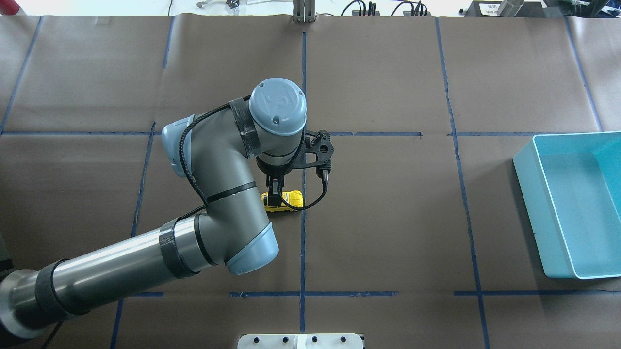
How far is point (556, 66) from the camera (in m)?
0.98
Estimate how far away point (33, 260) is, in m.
0.77
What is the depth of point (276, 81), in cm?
45.0
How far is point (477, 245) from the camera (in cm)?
79.6
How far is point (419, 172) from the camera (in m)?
0.86
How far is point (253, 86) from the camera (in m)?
0.95
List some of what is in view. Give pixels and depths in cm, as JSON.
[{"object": "aluminium frame post", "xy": [303, 11], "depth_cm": 99.2}, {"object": "red fire extinguisher", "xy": [7, 7], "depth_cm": 114.1}, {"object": "black box with metal cylinder", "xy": [489, 8], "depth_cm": 109.8}]
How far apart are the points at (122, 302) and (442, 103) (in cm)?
92.9
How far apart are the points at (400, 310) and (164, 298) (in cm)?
52.2
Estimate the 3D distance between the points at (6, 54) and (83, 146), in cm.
40.9
